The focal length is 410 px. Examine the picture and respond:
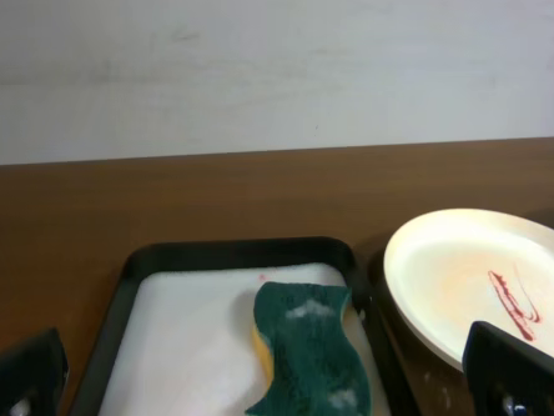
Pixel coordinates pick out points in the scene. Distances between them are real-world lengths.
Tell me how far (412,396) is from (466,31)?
531 millimetres

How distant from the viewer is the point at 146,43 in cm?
53.2

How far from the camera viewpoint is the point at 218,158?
23.70 inches

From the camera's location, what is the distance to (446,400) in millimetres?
262

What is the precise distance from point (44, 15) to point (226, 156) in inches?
11.66

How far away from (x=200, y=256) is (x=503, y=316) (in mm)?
248

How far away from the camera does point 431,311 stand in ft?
1.044

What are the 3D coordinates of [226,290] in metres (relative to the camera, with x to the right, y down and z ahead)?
(-0.042, 0.068, 0.334)

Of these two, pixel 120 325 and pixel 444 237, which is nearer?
pixel 120 325

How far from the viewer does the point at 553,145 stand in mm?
646

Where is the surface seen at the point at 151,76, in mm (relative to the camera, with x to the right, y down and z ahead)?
(-174, -182, 554)

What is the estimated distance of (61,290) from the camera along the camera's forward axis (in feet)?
1.158

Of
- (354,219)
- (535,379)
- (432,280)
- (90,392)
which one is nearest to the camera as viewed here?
(535,379)

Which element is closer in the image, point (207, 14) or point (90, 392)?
point (90, 392)

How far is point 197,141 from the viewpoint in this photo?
609mm

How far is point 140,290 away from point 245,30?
0.378 m

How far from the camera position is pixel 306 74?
57.8 cm

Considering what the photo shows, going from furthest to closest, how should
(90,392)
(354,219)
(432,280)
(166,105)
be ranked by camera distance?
(166,105), (354,219), (432,280), (90,392)

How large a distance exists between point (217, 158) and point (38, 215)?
0.819 feet

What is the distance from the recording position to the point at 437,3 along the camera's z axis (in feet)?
1.813

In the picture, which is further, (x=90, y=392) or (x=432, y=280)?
(x=432, y=280)

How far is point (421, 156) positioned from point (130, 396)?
0.509 m

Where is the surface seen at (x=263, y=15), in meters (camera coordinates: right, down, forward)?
(-0.018, -0.255, 0.533)
